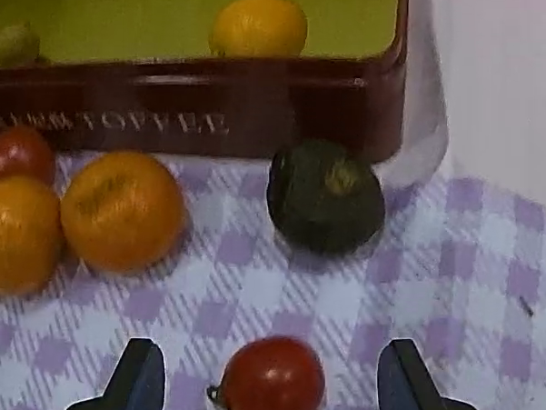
Jaw opening for the dark fruit at pixel [325, 196]? Roughly is fine. Don't use digits.
Answer:
thirty-eight millimetres
how far between the dark fruit at pixel [325, 196] and the red tomato at pixel [270, 385]
Roughly is fine. Don't use digits.
Answer:
sixty millimetres
the dark fruit at pixel [325, 196] vs the red tomato at pixel [270, 385], which is further away
Answer:
the dark fruit
